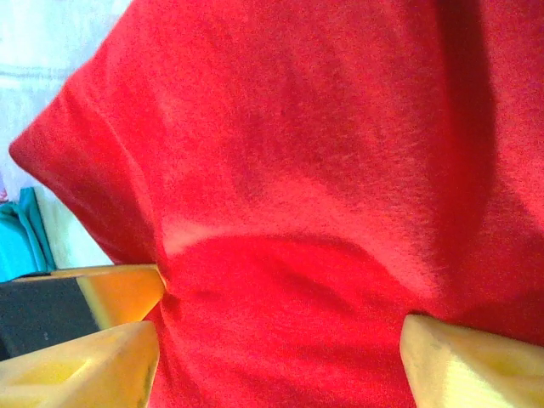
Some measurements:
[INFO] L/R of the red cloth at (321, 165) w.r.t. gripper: right
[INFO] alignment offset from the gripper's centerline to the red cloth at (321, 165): right 1.2 cm; up 4.2 cm
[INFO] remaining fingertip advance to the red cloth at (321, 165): 2.2 cm
